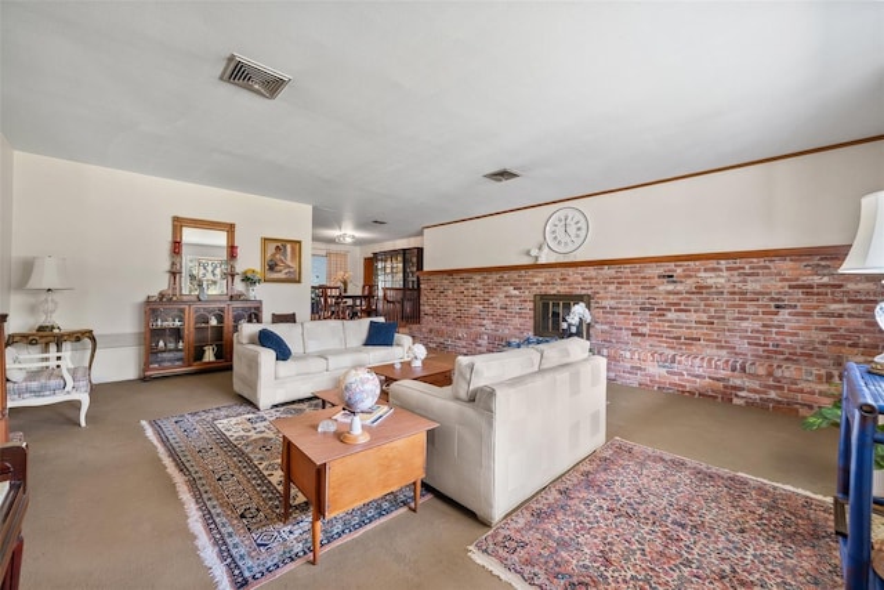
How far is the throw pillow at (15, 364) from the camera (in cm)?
281.8
